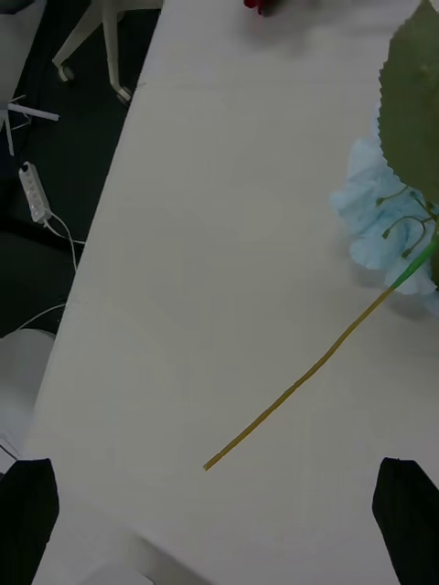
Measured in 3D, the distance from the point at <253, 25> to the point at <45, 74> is 67 inches.
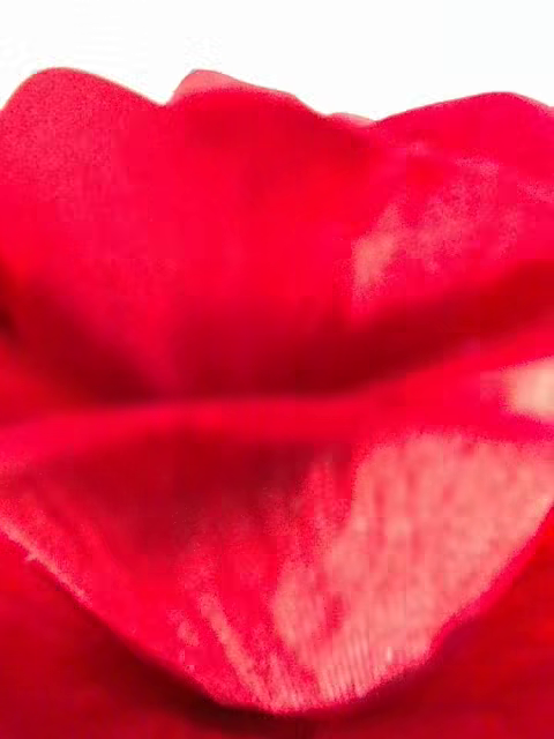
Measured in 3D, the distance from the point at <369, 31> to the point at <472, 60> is 4 inches.
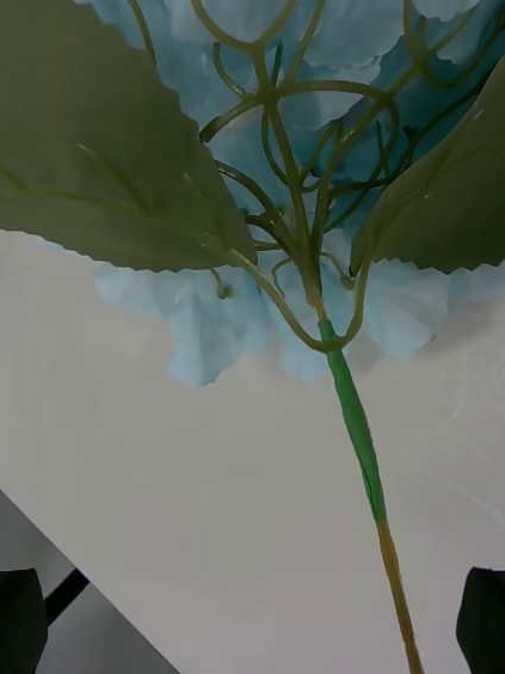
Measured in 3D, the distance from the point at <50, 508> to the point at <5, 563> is 62 inches.
